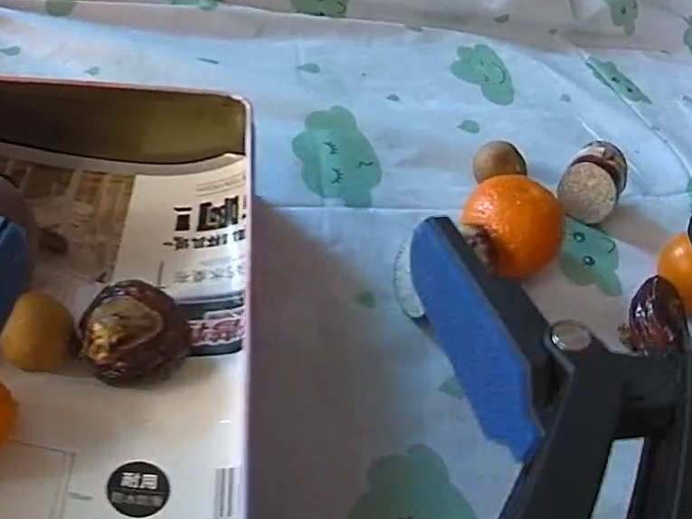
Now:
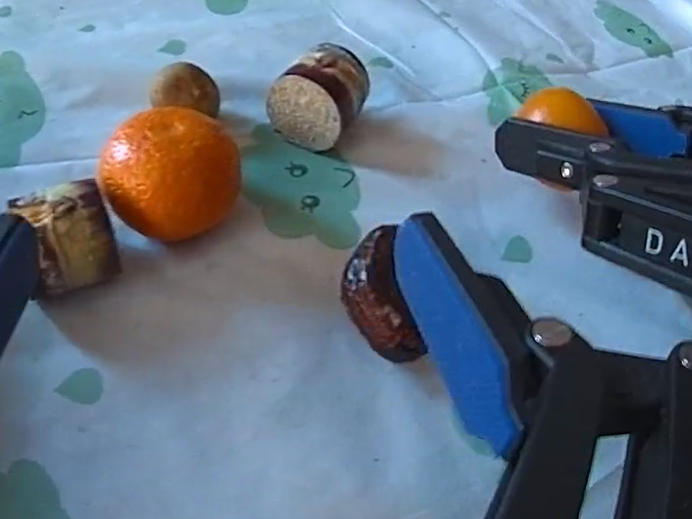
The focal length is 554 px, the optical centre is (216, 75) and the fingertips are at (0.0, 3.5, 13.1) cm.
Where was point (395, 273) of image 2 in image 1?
[671, 308]
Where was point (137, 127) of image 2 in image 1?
[503, 187]
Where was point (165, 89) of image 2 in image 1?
[493, 161]
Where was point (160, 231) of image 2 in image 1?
[518, 269]
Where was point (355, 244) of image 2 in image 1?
[626, 291]
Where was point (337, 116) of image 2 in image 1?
[614, 197]
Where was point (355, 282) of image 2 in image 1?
[644, 312]
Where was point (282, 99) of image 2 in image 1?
[574, 180]
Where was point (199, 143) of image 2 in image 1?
[549, 204]
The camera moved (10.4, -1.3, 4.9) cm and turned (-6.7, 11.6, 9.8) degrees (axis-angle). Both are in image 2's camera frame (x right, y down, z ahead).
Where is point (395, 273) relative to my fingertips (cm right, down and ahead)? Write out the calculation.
Same point in image 1: (671, 308)
Lens distortion: too large to triangulate
Depth by eye ≈ 14.0 cm
Right of the camera ≈ 4.9 cm
Down from the camera ≈ 5.5 cm
Offset = (right, down, depth) - fingertips = (4.9, 5.5, 14.0) - (0.0, 3.5, 13.1) = (4.9, 2.0, 0.9) cm
If I closed now, would that point be between the fingertips? no
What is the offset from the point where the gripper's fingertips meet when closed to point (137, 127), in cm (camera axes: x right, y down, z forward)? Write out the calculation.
Same point in image 1: (503, 187)
Lens distortion: too large to triangulate
Depth by eye ≈ 17.7 cm
Right of the camera = (x - centre x) * depth / focal length = (137 - 216) * 17.7 / 554 = -2.5 cm
Down from the camera = (y - centre y) * depth / focal length = (127 - 75) * 17.7 / 554 = 1.7 cm
Offset = (right, down, depth) - fingertips = (-2.5, 1.7, 17.7) - (0.0, 3.5, 13.1) = (-2.5, -1.8, 4.6) cm
If I closed now, would that point be between the fingertips? no
